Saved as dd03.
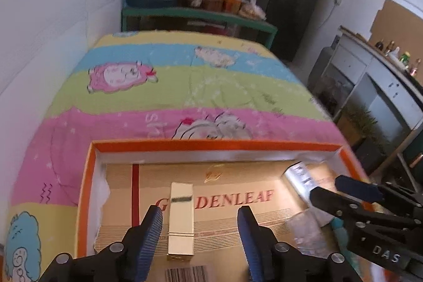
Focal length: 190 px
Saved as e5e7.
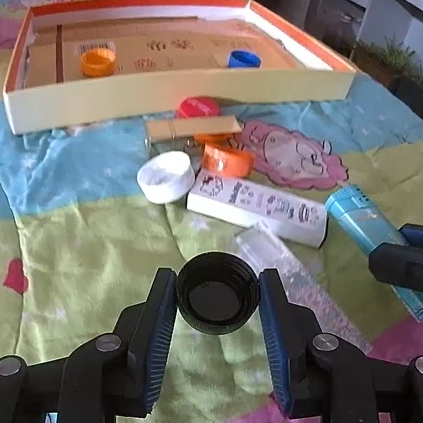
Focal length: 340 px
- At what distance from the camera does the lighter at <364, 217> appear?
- Roughly 0.159 m from the viewpoint.
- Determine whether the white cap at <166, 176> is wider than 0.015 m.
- yes
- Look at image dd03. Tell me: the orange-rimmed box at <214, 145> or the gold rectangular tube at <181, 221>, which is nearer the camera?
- Closer: the gold rectangular tube
